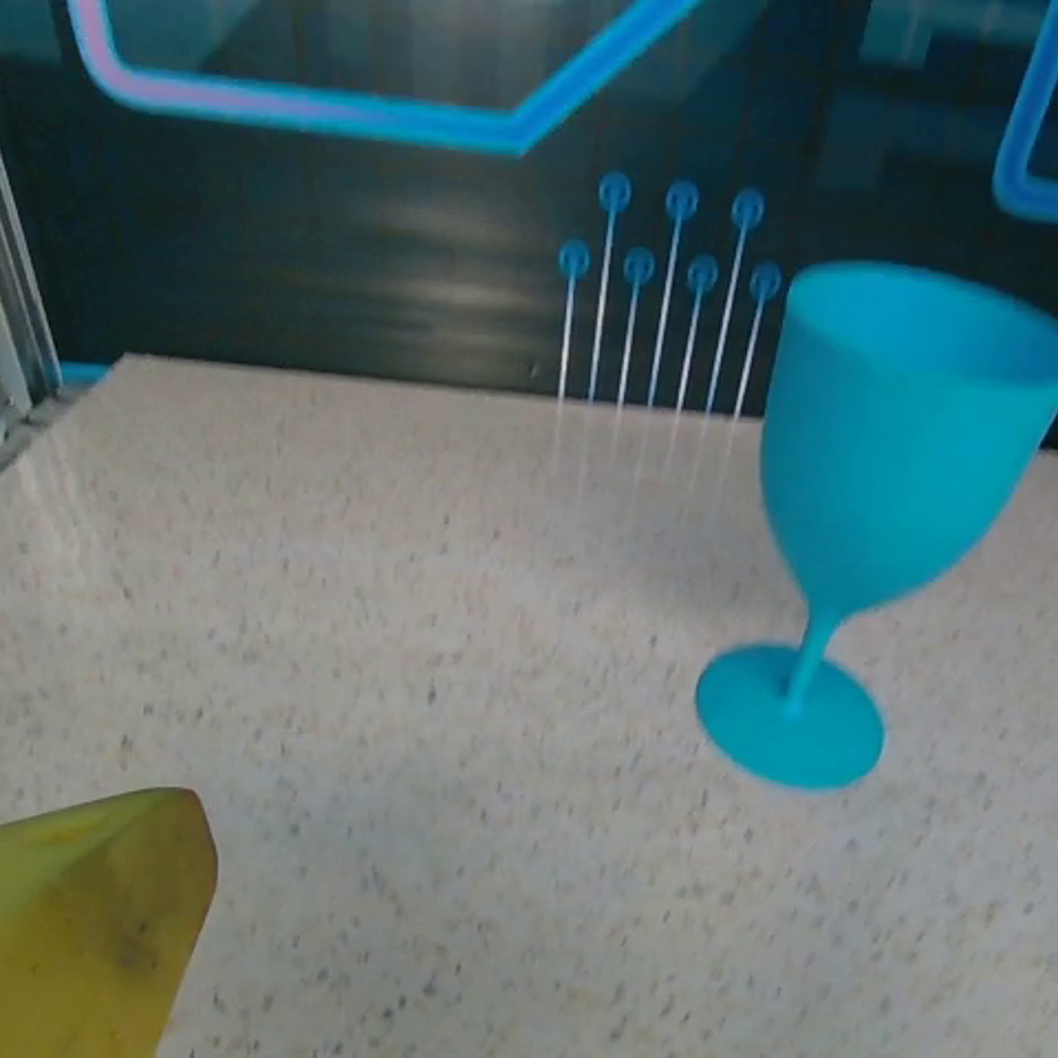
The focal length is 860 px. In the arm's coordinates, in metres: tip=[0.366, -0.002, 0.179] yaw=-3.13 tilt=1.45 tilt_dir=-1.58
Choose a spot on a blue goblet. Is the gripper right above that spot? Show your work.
Blue goblet: at (884, 497)
Where the gripper would land: below the image
Gap right in the image ≈ 0.072 m
Gap up in the image ≈ 0.141 m
Image right, in the arm's axes = (cos(yaw), sin(yaw)) = (cos(-3.13), sin(-3.13)) = (-1.000, -0.012)
Image up, in the arm's axes = (-sin(yaw), cos(yaw)) = (0.012, -1.000)
Move = gap right * image right + gap up * image up = 0.072 * (-1.000, -0.012) + 0.141 * (0.012, -1.000) = (-0.070, -0.142) m
Goal = tip + move = (0.366, -0.002) + (-0.070, -0.142) = (0.296, -0.144) m
Length of the move = sqrt((-0.070)^2 + (-0.142)^2) = 0.158 m
Lined up (within 0.02 m)? 0.158 >= 0.02, so no
